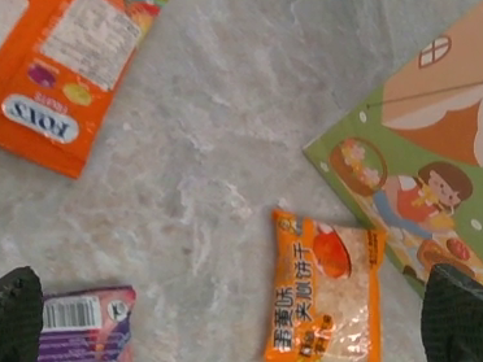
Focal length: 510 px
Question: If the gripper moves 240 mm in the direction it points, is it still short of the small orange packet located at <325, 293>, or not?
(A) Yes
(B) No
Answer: B

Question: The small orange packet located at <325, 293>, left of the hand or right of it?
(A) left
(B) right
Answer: B

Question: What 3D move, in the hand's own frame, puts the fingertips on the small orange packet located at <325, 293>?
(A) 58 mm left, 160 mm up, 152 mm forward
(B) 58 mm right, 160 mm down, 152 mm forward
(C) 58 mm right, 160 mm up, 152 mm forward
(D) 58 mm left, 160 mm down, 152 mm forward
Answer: B

